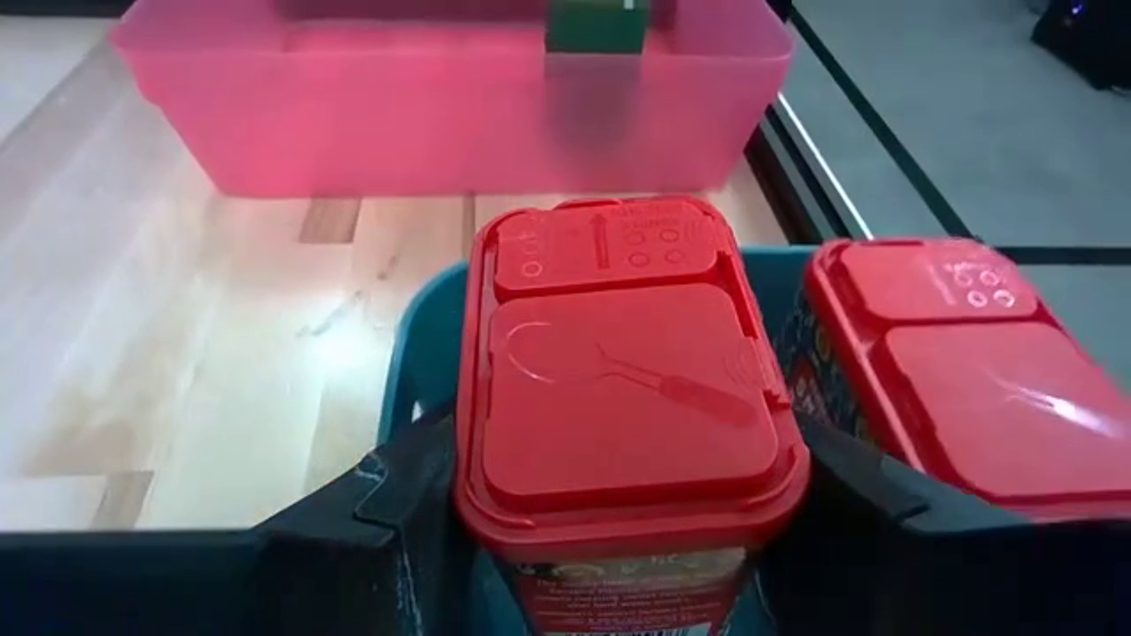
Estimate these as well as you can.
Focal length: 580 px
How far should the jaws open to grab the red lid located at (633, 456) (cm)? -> 4.4
